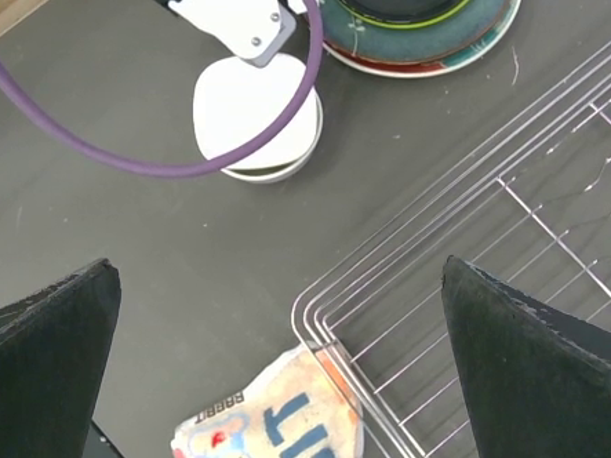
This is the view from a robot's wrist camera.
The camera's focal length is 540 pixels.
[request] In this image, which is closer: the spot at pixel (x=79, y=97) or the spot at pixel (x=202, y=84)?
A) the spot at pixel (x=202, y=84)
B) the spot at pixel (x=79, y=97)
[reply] A) the spot at pixel (x=202, y=84)
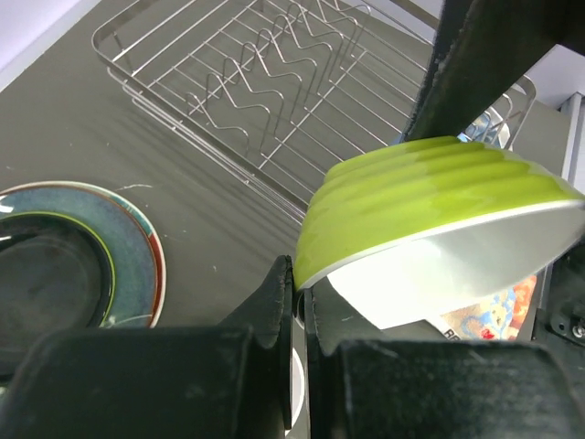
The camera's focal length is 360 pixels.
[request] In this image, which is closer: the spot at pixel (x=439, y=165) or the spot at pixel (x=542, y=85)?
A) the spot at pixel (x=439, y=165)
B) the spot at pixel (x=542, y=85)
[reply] A) the spot at pixel (x=439, y=165)
